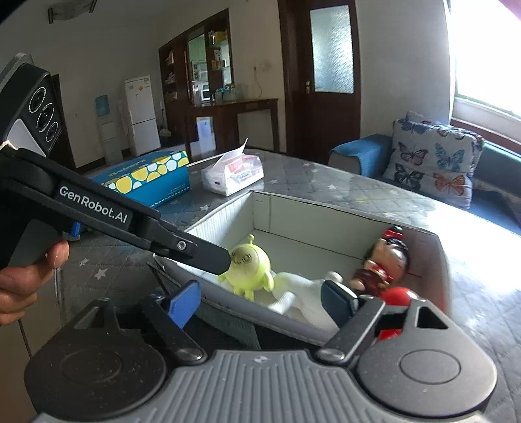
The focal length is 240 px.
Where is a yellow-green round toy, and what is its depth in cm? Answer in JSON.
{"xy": [248, 273], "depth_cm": 23.5}
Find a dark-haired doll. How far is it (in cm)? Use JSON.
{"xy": [386, 265], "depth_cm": 23.8}
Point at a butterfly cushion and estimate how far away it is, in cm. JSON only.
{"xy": [433, 160], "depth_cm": 114.7}
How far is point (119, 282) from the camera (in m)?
0.302
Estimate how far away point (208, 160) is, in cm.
74.2
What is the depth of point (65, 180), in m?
0.076
